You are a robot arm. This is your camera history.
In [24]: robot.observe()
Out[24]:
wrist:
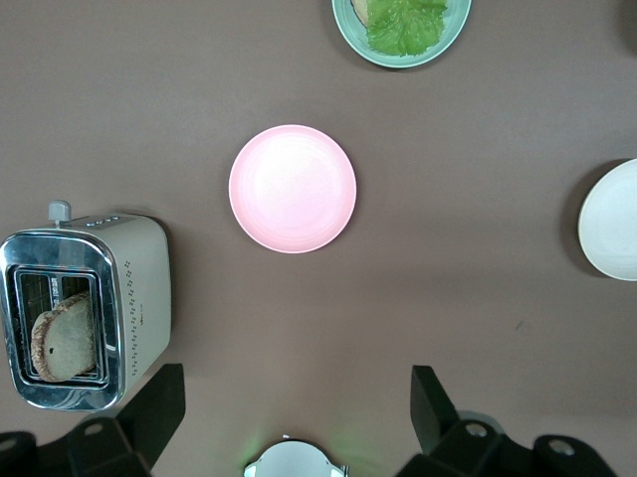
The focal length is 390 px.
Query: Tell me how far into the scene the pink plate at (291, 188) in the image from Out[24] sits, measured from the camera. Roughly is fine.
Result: 24 inches, roughly.
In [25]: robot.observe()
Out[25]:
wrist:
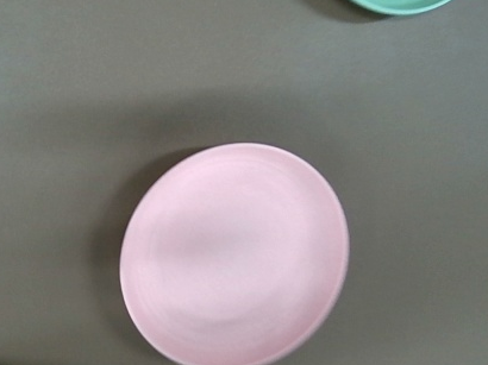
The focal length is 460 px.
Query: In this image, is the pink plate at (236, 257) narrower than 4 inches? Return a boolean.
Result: False
